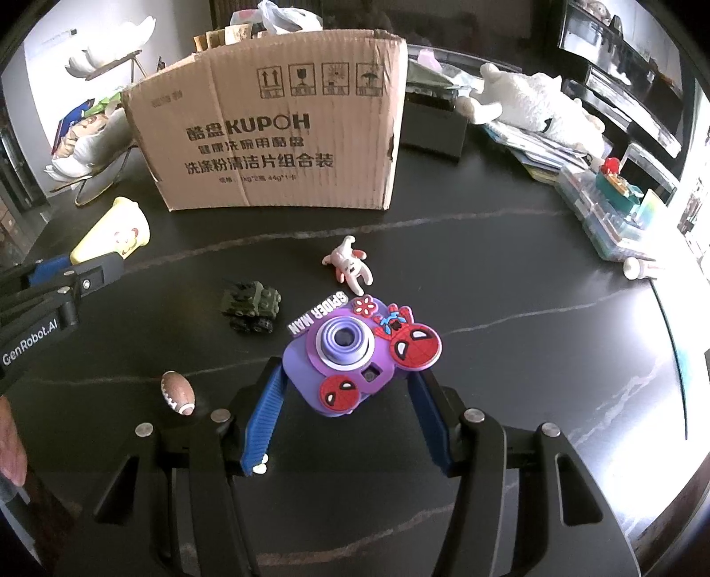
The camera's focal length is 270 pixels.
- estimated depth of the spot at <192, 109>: 14.9 cm
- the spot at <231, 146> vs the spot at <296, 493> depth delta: 6.3 cm
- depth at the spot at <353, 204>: 23.2 cm
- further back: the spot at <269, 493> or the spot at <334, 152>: The spot at <334, 152>
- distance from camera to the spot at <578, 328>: 16.9 cm
